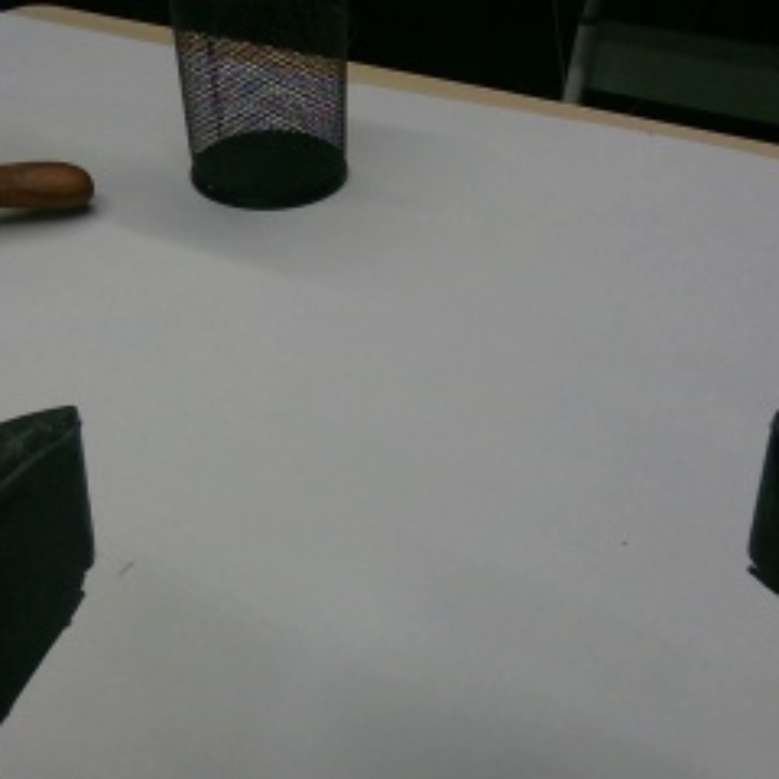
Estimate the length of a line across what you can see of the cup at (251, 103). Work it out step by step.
Physical size: about 7.5 cm
Endpoints: (186, 103), (345, 103)
Apparent size = 345 - 186 = 159 px
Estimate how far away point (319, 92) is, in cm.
32.2
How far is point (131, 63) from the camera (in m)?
0.503
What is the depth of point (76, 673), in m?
0.173
